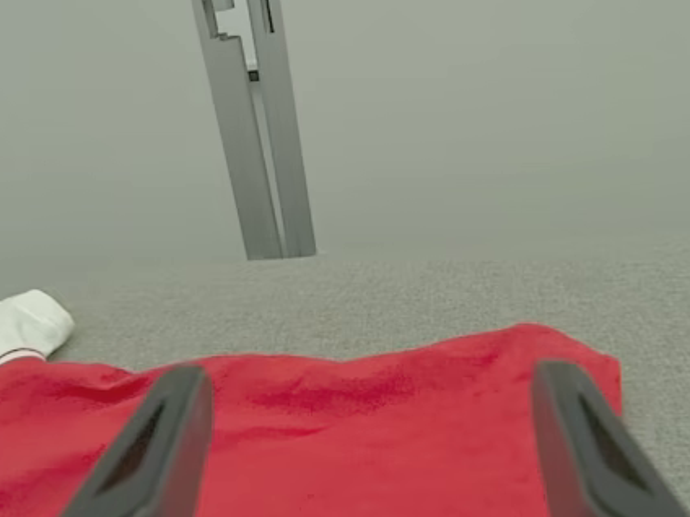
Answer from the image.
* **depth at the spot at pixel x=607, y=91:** 75.5 cm.
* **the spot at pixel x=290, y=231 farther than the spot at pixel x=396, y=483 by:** 55.7 cm.
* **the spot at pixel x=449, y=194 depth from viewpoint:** 81.1 cm.
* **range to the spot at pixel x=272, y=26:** 76.6 cm.
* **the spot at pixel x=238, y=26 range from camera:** 76.9 cm.
